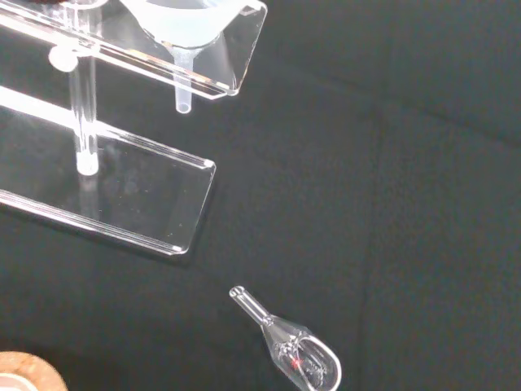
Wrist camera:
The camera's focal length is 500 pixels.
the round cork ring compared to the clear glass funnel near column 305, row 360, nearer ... round cork ring
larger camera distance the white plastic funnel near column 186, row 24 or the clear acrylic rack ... clear acrylic rack
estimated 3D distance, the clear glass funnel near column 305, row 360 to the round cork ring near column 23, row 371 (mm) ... 194
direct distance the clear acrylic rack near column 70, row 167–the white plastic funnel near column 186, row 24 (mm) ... 222
